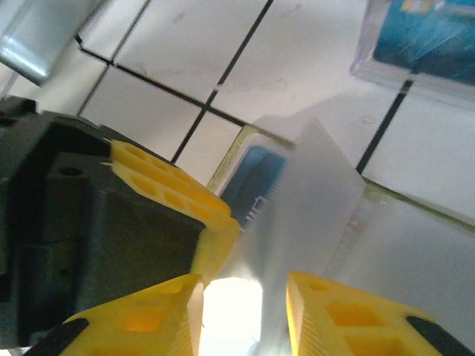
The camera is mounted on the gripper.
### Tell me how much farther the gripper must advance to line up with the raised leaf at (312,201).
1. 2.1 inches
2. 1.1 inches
1

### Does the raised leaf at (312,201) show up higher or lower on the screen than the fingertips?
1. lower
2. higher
2

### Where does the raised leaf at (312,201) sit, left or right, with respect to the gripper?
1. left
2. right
2

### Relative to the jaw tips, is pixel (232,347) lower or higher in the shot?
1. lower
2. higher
1

